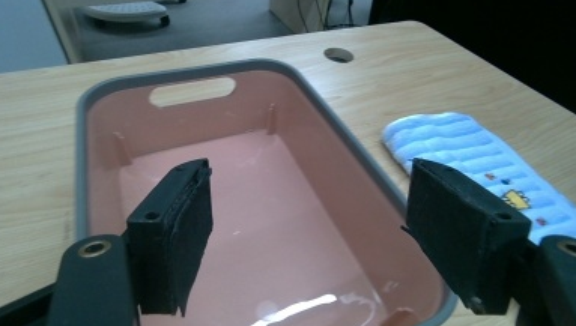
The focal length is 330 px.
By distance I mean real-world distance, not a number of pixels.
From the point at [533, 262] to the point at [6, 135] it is 44.4 centimetres.
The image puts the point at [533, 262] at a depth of 6.5 centimetres.
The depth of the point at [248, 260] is 26.7 centimetres.
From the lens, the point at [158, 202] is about 7.3 centimetres away.
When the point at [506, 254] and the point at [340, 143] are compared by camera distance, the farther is the point at [340, 143].
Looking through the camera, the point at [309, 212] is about 30.7 centimetres away.
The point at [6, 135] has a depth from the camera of 33.5 centimetres.
